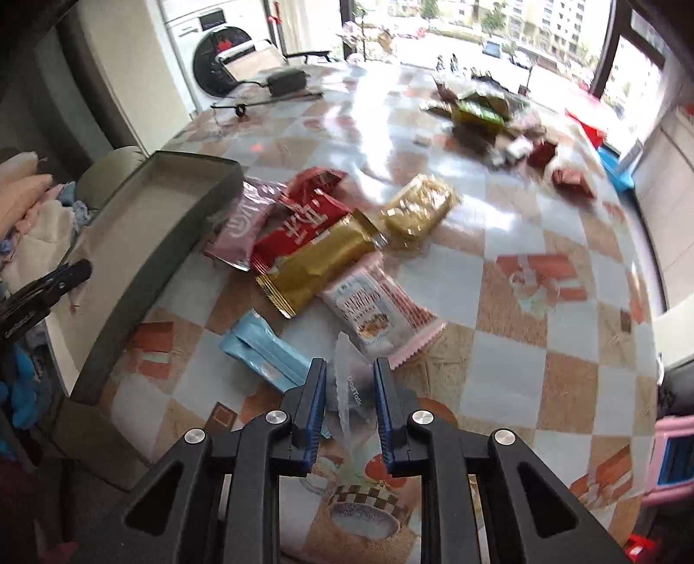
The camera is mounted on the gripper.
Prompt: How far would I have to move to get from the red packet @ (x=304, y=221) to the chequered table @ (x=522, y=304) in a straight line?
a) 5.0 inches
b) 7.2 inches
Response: b

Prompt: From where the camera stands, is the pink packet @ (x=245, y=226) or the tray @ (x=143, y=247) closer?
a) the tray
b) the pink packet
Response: b

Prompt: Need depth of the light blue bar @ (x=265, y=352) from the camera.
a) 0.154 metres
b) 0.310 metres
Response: a

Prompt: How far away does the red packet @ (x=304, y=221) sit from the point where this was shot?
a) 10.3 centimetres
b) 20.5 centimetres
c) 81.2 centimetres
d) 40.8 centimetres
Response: b

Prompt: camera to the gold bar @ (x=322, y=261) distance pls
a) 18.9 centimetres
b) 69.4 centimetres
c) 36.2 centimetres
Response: a

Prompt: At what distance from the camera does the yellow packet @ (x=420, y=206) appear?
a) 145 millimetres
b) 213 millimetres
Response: b

